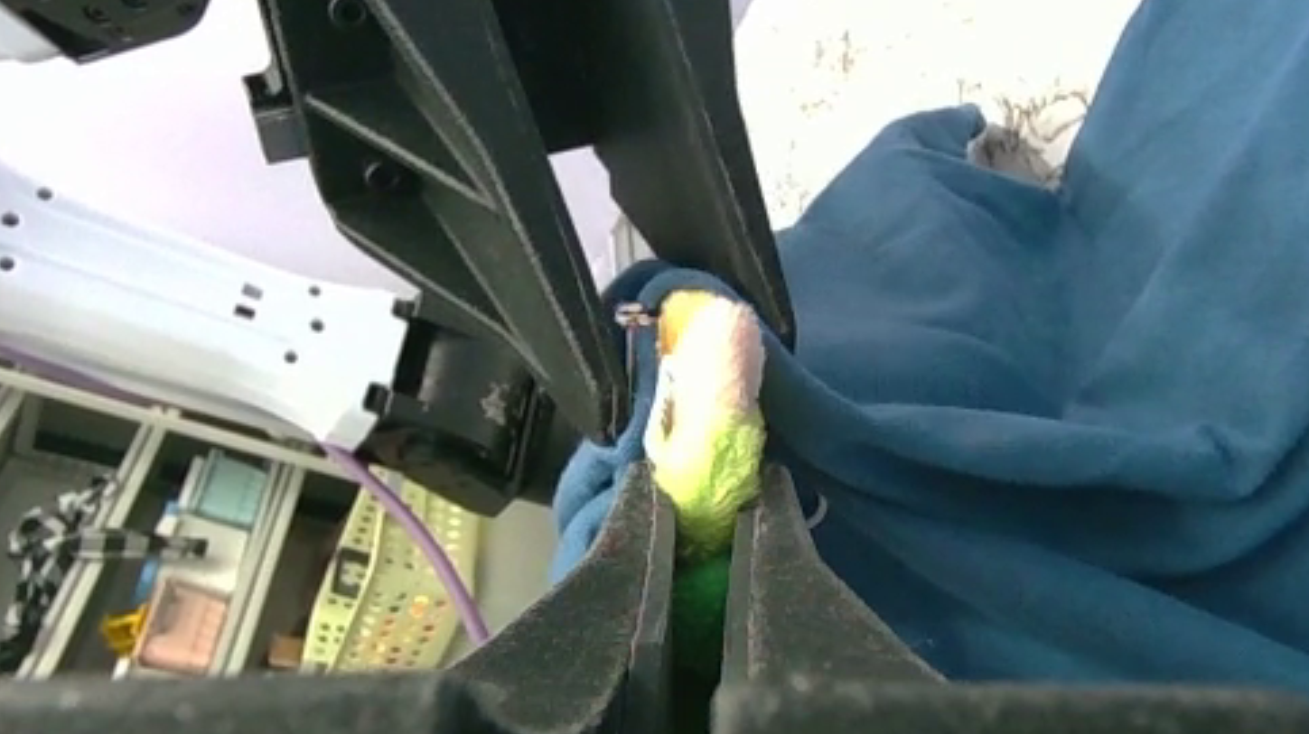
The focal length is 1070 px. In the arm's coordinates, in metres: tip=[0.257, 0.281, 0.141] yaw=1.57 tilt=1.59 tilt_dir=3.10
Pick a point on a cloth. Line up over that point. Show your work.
Cloth: at (1256, 404)
Where the gripper would land: (1197, 647)
Offset right in the image ≈ 0.029 m
Offset up in the image ≈ 0.034 m
Image right, in the arm's axes = (cos(yaw), sin(yaw)) = (cos(1.57), sin(1.57)) = (0.001, 1.000)
Image up, in the arm's axes = (-sin(yaw), cos(yaw)) = (-1.000, 0.001)
Move = offset right × image right + offset up × image up = 0.029 × (0.001, 1.000) + 0.034 × (-1.000, 0.001) = (-0.034, 0.029) m
New position = tip + move = (0.257, 0.281) + (-0.034, 0.029) = (0.223, 0.310) m
Length of the move = √((-0.034)² + 0.029²) = 0.045 m
Already lined up (within 0.02 m)? 0.045 ≥ 0.02, so no
